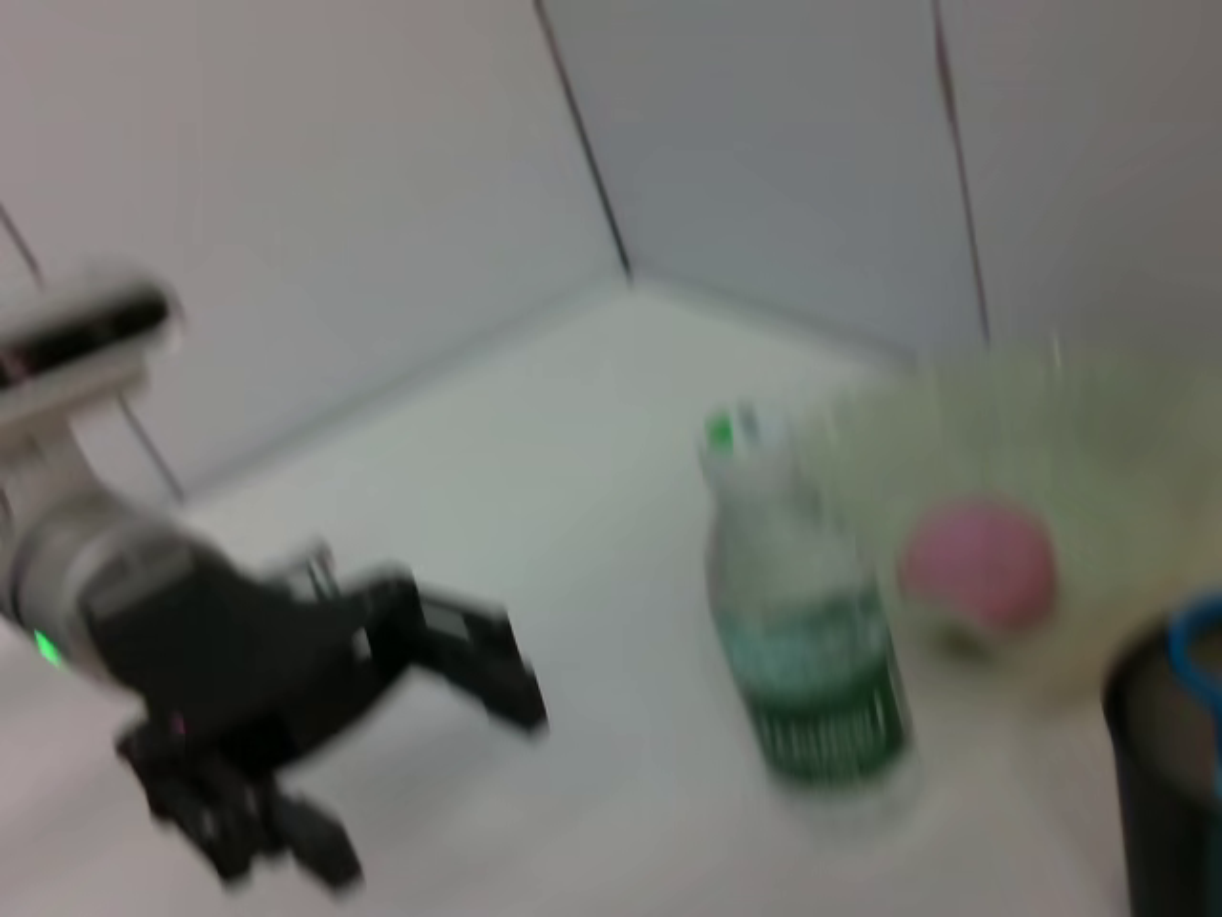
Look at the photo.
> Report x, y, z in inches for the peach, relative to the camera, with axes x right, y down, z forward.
(5.7, 1.6, 18.8)
